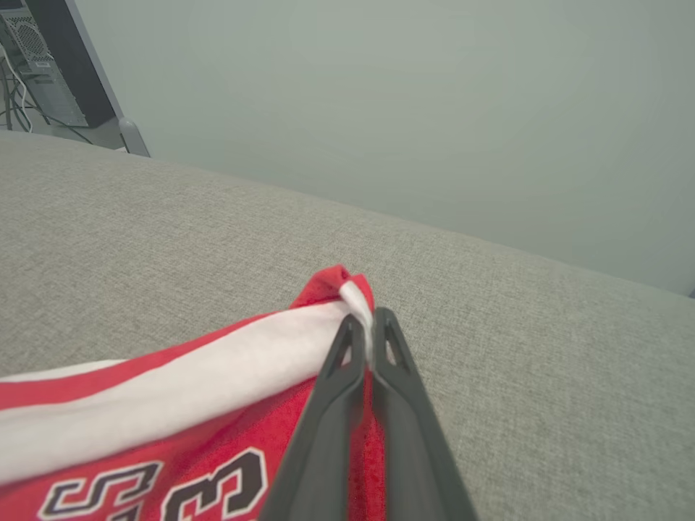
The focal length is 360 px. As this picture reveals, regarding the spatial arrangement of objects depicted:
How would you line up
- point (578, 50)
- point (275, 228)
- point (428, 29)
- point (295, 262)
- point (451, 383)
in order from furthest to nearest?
point (428, 29), point (578, 50), point (275, 228), point (295, 262), point (451, 383)

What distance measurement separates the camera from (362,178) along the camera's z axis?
0.525 m

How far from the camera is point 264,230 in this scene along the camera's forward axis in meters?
0.198

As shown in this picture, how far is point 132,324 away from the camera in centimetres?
14.4

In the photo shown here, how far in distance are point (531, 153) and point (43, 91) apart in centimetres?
145.7

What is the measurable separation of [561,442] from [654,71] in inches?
14.28

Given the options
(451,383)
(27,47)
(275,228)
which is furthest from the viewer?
(27,47)

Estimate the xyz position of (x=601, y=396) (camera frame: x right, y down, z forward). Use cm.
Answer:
(8.6, 4.6, 11.4)

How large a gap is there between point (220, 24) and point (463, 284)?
49.4 cm

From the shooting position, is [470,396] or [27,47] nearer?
[470,396]

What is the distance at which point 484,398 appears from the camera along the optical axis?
4.49 inches

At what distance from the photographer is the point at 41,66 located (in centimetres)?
114.4

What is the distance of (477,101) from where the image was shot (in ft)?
1.286

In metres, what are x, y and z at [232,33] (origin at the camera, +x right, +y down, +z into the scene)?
(-0.146, -0.287, 0.480)

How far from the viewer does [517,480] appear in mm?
94

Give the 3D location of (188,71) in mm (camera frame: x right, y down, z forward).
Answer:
(-232, -275, 552)

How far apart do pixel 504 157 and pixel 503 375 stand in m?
0.355

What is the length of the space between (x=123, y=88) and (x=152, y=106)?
49mm

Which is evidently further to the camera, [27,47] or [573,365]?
[27,47]

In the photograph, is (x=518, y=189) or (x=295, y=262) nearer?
(x=295, y=262)

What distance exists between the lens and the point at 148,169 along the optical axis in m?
0.264

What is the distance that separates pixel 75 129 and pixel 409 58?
1.289 meters

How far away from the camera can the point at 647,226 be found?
381mm
